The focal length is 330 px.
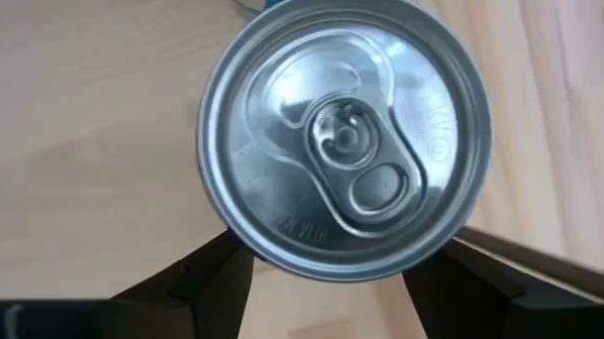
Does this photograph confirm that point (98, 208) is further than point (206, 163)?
Yes

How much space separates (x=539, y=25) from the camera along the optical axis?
230mm

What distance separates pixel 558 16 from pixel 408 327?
24.4 centimetres

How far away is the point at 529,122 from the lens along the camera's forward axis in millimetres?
232

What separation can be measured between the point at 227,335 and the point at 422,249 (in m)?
0.05

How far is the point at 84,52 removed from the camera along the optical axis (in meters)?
0.18

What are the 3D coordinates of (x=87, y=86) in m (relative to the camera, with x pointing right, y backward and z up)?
(-0.120, -0.181, 0.046)

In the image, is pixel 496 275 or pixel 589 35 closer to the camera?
pixel 496 275

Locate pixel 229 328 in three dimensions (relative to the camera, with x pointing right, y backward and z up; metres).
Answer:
(-0.018, -0.079, -0.039)

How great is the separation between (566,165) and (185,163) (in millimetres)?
260

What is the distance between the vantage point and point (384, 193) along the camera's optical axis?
0.209 feet

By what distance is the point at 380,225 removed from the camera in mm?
63

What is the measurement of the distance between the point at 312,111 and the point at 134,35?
163 mm

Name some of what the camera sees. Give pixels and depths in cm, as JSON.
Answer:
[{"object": "red can", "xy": [346, 133], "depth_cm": 6.4}]

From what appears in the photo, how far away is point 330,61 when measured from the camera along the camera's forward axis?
6.4cm

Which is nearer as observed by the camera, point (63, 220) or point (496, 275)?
point (496, 275)

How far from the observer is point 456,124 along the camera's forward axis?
2.53 inches

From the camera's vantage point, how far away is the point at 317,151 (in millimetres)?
64
